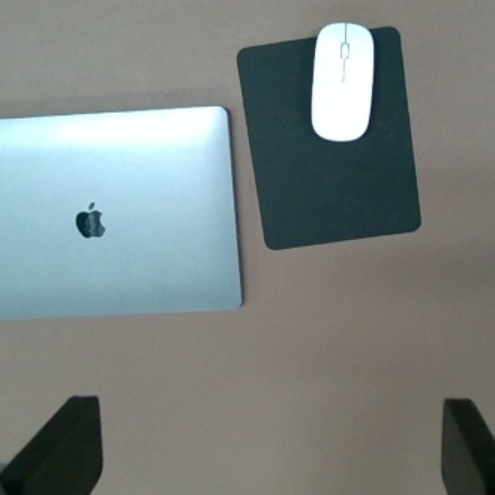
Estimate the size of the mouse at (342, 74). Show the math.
True size ~ 11.2 cm
Edges: (339, 141), (346, 23)
Size in the image = sqrt((346 - 339)**2 + (141 - 23)**2) = 118 px
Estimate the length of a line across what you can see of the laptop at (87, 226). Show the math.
True size ~ 21.2 cm
Edges: (81, 114), (92, 315)
Size in the image = sqrt((92 - 81)**2 + (315 - 114)**2) = 201 px
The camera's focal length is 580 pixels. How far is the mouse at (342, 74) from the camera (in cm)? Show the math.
Distance = focal length * true size / size in the image = 580 * 11.2 / 118 = 55.1 cm
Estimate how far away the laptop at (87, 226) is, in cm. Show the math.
Distance = focal length * true size / size in the image = 580 * 21.2 / 201 = 61.2 cm
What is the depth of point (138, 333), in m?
0.631
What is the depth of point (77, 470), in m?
0.136
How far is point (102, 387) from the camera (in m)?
0.642
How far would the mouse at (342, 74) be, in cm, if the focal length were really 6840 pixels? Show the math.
Distance = focal length * true size / size in the image = 6840 * 11.2 / 118 = 649.2 cm
